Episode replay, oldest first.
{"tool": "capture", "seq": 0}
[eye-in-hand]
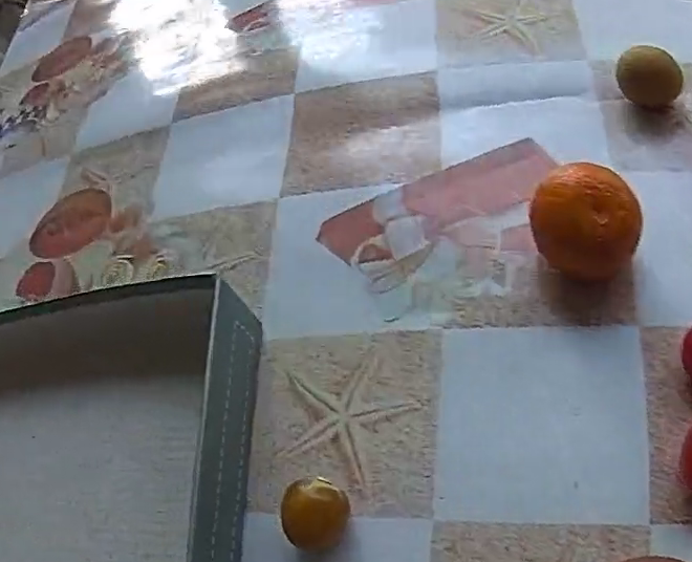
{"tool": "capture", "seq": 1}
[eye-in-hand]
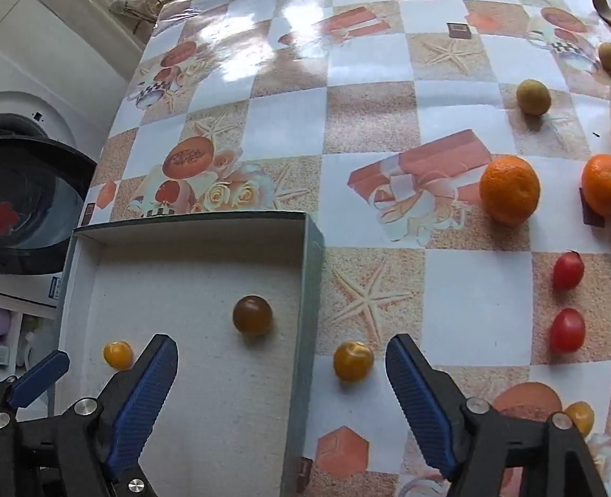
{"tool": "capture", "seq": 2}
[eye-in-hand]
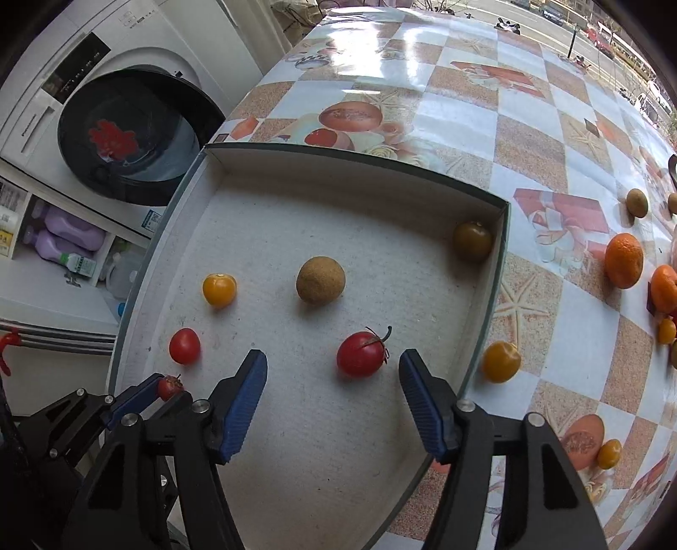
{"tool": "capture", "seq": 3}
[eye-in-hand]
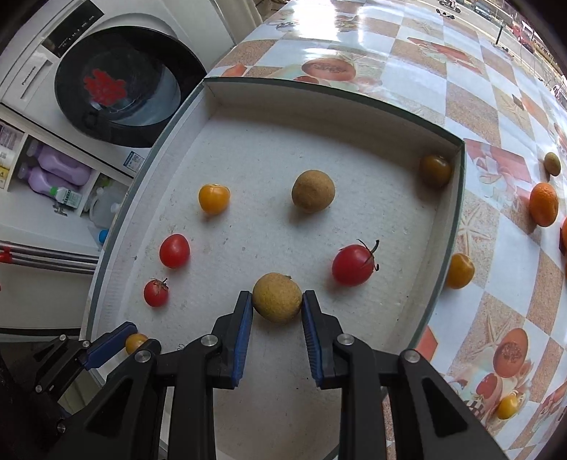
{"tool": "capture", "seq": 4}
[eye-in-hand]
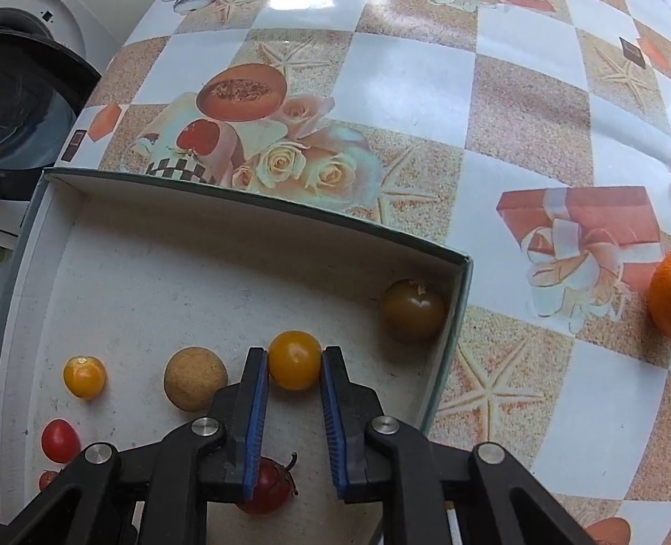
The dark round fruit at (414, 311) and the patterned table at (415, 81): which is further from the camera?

patterned table

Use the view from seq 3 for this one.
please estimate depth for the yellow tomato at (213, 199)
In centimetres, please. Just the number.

13.7

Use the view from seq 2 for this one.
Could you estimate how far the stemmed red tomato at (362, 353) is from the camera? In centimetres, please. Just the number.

11.7

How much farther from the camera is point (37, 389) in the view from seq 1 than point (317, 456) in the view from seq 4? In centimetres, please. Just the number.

2.4

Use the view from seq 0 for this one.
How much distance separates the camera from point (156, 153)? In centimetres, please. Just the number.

30.7

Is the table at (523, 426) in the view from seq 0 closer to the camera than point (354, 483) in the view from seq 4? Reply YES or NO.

NO

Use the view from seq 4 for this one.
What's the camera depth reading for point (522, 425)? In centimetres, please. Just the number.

11.5

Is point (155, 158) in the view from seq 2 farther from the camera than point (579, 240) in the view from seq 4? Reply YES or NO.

YES

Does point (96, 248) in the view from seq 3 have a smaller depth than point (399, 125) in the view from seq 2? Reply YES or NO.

NO

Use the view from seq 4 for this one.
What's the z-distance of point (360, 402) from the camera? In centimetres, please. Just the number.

9.0

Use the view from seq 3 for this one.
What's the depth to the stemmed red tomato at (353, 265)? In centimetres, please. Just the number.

10.9

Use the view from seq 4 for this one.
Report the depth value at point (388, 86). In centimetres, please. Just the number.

15.0

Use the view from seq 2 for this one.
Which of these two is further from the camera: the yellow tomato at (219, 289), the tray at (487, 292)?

yellow tomato

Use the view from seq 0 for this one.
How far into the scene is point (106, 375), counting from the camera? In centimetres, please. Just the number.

24.3

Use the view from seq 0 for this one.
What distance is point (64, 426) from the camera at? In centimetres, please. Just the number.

23.7

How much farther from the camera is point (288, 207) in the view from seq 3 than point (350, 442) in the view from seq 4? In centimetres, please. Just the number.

7.1

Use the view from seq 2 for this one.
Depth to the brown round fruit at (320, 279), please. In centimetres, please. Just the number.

12.5

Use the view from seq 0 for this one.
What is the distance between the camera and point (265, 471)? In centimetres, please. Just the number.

20.5

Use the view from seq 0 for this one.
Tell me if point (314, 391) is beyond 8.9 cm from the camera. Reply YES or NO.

YES

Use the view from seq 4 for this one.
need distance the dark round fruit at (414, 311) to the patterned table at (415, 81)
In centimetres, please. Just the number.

11.2

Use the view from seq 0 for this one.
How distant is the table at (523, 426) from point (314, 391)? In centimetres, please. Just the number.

7.1

